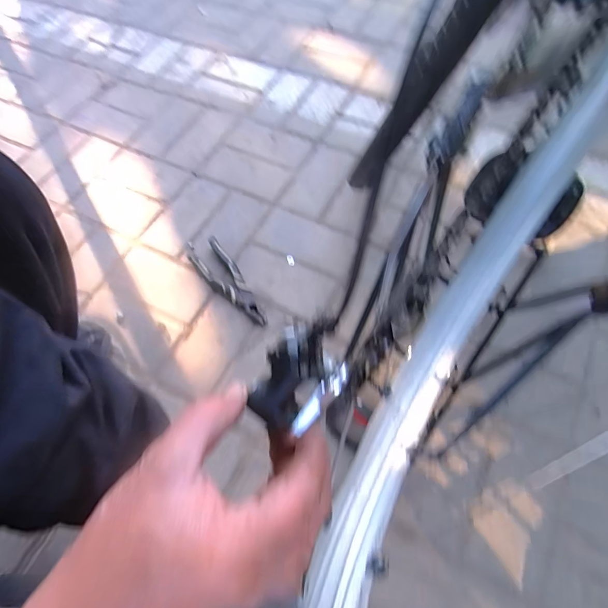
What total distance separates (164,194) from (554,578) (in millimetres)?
872

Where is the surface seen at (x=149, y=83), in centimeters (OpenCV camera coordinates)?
(-39.1, -55.7, 89.6)

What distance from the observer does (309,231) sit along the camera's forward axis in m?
0.676

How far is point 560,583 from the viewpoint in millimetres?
434

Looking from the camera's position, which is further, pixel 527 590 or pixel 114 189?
pixel 114 189

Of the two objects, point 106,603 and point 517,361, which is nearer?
point 106,603

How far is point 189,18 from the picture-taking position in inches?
41.22

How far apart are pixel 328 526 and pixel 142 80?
1.055 meters

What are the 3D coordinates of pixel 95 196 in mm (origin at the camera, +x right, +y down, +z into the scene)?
(-438, -227, 746)

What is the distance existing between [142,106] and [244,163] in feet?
1.101

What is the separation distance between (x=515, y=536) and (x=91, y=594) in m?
0.513

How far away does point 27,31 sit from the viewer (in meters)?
1.022

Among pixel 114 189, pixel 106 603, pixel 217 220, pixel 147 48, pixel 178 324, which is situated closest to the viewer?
pixel 106 603

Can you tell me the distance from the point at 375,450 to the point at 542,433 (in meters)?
0.279

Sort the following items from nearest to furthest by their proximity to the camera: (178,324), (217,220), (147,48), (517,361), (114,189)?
(517,361) < (178,324) < (217,220) < (114,189) < (147,48)

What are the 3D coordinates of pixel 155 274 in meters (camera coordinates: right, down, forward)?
(-0.272, -0.053, 0.648)

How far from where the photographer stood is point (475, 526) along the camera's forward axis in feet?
1.529

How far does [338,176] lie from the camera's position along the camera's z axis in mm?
710

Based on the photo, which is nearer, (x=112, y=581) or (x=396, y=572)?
(x=112, y=581)

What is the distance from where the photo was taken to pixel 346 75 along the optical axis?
2.987 feet

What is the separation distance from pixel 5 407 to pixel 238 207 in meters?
0.565

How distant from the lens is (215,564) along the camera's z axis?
0.450 feet

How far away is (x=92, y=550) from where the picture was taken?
0.148 meters
